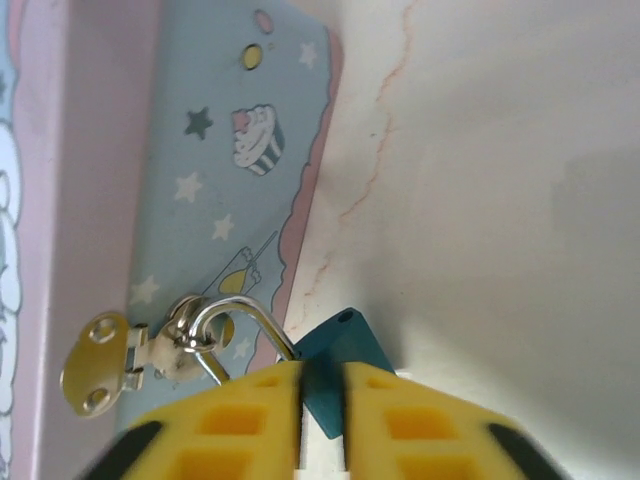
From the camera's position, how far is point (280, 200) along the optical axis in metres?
0.111

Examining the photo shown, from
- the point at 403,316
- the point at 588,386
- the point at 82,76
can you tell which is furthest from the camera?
the point at 403,316

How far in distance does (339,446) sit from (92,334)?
0.273 ft

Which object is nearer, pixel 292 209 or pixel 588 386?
pixel 588 386

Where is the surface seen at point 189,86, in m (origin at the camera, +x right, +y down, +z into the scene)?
(-0.026, -0.031, 0.079)

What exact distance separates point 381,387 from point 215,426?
3.2cm

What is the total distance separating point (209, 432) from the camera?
69 mm

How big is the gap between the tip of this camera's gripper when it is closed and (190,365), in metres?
0.032

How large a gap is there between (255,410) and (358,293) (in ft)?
0.172

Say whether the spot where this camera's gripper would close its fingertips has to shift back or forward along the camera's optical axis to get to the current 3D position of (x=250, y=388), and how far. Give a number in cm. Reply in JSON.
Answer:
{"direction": "back", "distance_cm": 1.8}

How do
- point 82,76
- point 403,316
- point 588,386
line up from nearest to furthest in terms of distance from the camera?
1. point 82,76
2. point 588,386
3. point 403,316

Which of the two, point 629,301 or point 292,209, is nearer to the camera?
point 629,301

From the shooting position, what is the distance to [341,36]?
112 mm

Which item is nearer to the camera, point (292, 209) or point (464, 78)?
point (464, 78)

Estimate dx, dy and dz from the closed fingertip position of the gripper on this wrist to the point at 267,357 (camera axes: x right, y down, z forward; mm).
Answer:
(-18, 6, 39)

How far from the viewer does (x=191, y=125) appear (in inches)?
3.23

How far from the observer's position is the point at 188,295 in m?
0.094

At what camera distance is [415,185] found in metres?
0.103

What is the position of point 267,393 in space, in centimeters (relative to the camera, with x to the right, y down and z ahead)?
(-1.0, 2.9, 7.4)

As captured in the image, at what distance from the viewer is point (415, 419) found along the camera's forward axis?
0.072 meters

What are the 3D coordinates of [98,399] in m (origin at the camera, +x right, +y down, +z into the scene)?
(-0.047, 0.034, 0.083)

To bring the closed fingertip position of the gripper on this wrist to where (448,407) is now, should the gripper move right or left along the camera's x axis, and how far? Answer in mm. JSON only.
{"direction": "right", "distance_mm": 22}

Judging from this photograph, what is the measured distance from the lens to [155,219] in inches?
3.22

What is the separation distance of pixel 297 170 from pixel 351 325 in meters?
0.046

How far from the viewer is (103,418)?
86 millimetres

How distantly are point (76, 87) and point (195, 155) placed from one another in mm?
27

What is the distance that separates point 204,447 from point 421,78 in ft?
0.309
